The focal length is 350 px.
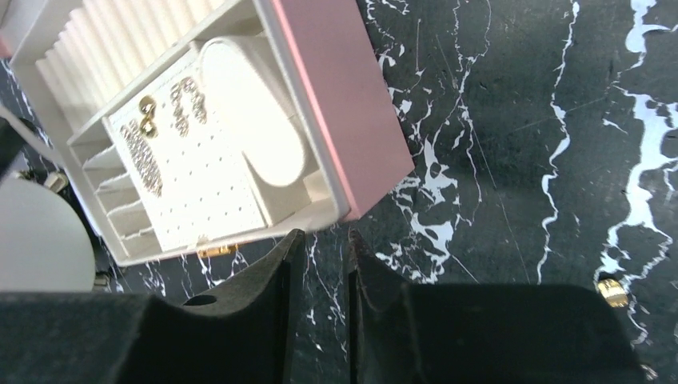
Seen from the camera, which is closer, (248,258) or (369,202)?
(369,202)

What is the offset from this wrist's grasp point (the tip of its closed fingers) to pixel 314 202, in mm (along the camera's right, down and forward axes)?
(-5, -14, 28)

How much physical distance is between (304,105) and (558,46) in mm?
121

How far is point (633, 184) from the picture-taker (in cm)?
16.2

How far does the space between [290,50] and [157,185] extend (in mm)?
135

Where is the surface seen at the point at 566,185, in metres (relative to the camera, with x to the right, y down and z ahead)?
(0.116, -0.005, 0.176)

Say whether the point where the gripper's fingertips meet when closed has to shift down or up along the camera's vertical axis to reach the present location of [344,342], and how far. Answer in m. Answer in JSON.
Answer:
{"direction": "down", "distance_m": 0.111}

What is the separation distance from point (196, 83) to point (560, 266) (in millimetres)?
218

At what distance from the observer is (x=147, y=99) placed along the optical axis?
7.76 inches

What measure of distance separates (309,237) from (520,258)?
0.497 ft

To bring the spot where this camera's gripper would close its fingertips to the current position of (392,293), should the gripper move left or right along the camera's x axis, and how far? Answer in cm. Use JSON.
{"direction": "right", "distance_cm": 2.0}

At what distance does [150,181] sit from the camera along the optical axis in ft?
0.719

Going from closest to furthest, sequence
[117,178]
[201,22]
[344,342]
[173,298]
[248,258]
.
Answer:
[201,22]
[117,178]
[344,342]
[248,258]
[173,298]

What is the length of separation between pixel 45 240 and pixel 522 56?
0.526 meters

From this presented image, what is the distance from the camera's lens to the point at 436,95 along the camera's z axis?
19.2cm

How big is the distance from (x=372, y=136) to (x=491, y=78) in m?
0.068

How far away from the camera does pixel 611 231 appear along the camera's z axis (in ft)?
0.570

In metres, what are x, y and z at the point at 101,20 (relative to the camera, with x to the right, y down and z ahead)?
(-0.142, -0.104, 0.204)

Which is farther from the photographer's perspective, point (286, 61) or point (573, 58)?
point (573, 58)

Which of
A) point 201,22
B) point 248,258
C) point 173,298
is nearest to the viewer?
point 201,22

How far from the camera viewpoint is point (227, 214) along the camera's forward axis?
19.2 cm

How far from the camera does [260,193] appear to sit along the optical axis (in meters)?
0.174

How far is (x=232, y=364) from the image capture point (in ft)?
0.202

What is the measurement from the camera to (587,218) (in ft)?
0.580

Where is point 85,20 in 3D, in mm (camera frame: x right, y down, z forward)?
(-156, -108, 211)

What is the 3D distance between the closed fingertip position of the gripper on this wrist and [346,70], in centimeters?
8.1
